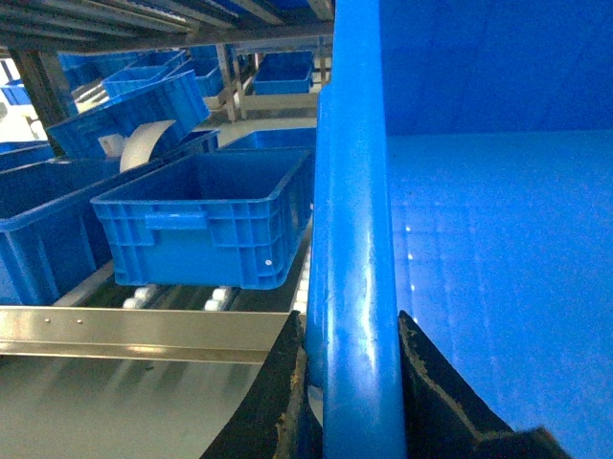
**How far does the blue box @ (x=207, y=215) lie from the point of view of this shot?**
58.8cm

**Does the steel rail @ (x=145, y=334) fall at a range of less than 37cm from the camera?**
no

**distance camera the spot at (x=35, y=326)**
60.9cm

